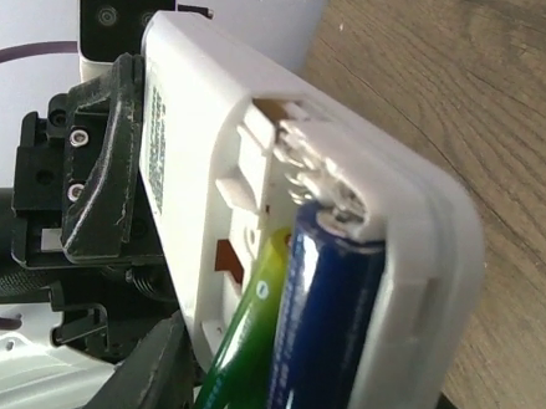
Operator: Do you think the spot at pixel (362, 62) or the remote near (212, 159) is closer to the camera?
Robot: The remote near (212, 159).
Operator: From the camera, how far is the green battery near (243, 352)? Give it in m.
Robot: 0.065 metres.
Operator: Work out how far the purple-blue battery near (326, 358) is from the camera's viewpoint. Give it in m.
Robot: 0.050 metres.
